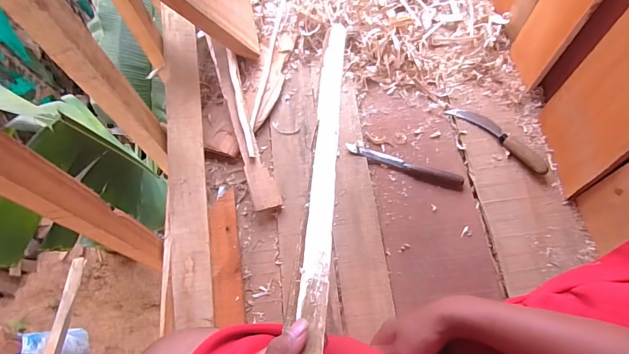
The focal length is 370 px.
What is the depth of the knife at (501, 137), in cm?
68.9
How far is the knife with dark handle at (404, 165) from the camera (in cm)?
68.5
